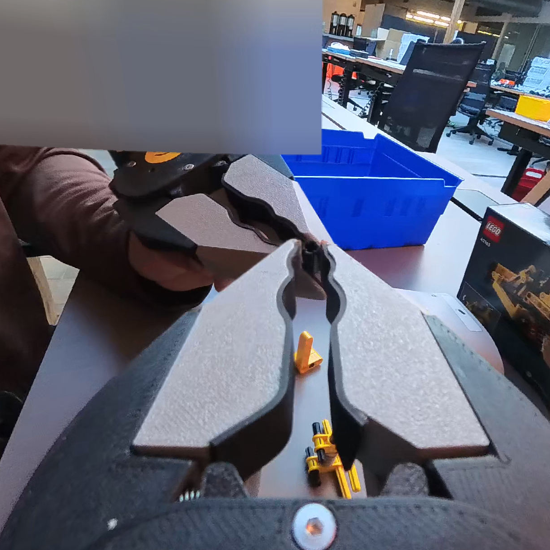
distant one of the spot at pixel (x=258, y=271), the partly built yellow-and-black assembly seen at (x=326, y=459): The partly built yellow-and-black assembly seen at (x=326, y=459)
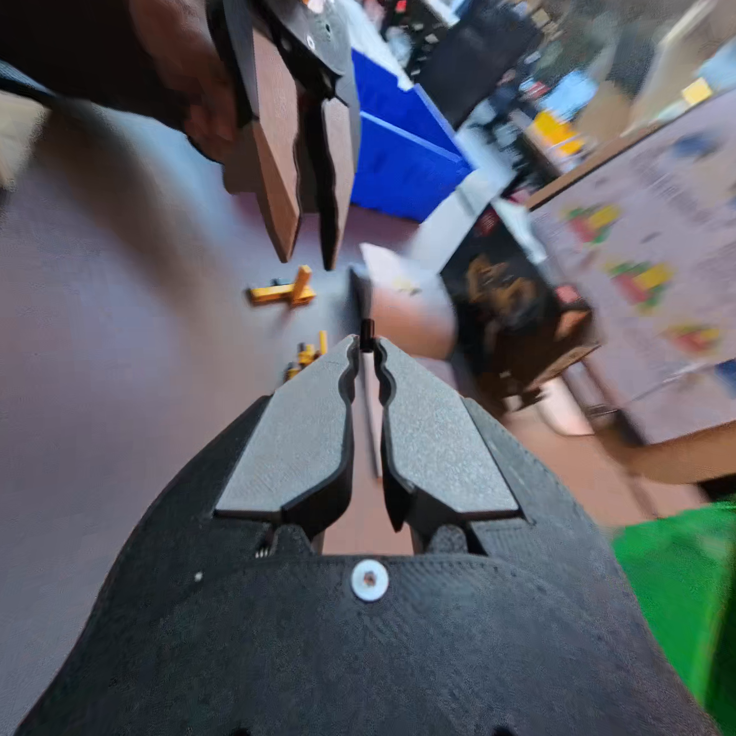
distant one of the blurred black pin seen at (x=367, y=337), the spot at pixel (x=280, y=528): The blurred black pin seen at (x=367, y=337)
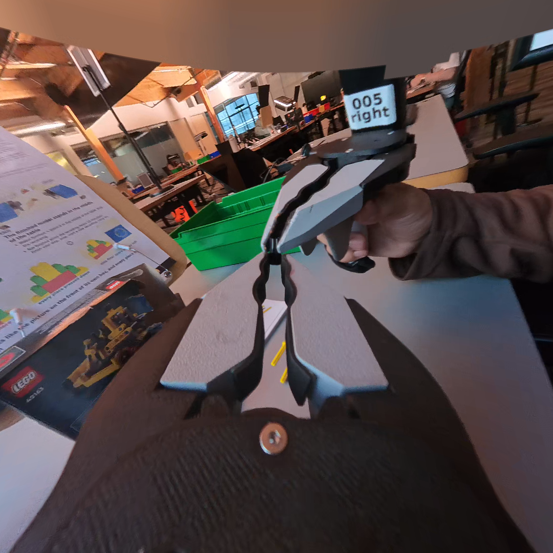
distant one of the black Lego box seen at (x=90, y=344), the green bin seen at (x=227, y=227): The green bin
